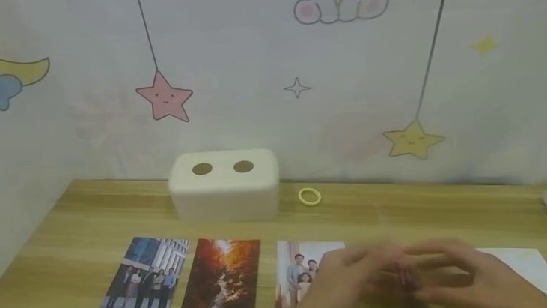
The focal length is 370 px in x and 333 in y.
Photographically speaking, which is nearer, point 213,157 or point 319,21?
point 319,21

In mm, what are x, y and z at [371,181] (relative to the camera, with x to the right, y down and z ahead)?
(175, 54, 690)

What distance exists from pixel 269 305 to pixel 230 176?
0.718ft

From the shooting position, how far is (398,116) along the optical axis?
59.8 cm

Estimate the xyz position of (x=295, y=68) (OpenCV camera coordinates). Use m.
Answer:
(0.032, -0.141, 0.555)

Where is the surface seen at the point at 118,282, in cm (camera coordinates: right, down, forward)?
(-23.3, 21.4, 52.7)

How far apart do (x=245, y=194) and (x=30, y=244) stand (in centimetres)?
38.0

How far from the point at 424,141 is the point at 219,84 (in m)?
0.34

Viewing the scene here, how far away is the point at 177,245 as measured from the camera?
1.902ft

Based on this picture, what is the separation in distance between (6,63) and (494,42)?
2.343 feet

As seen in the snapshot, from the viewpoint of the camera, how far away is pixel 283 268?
21.31 inches

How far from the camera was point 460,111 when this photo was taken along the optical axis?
22.50 inches

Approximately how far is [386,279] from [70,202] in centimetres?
56.2

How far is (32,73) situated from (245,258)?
0.49m

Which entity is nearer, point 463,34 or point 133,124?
point 463,34

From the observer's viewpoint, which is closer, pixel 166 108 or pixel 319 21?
pixel 319 21

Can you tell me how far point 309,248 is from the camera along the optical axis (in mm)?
573

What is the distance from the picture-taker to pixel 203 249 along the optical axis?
57.3 centimetres

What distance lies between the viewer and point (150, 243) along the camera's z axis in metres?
0.58

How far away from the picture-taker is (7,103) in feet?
1.85

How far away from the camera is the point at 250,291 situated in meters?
0.51
